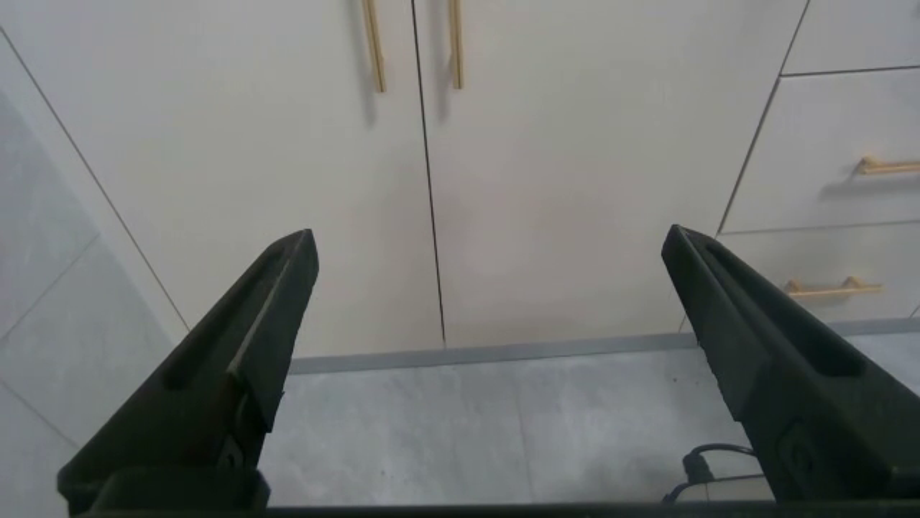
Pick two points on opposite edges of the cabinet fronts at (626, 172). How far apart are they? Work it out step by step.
True size: about 40.6 cm
Edges: (431, 172), (738, 172)
Size in the image = 738 - 431 = 307 px
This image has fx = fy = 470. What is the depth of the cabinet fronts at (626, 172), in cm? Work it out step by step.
Distance from the camera = focal length * true size / size in the image = 470 * 40.6 / 307 = 62.2 cm
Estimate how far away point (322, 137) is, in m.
0.556
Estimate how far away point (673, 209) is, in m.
0.652
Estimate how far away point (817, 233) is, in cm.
70.9
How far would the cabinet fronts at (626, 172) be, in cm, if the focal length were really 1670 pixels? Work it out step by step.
Distance from the camera = focal length * true size / size in the image = 1670 * 40.6 / 307 = 220.9 cm
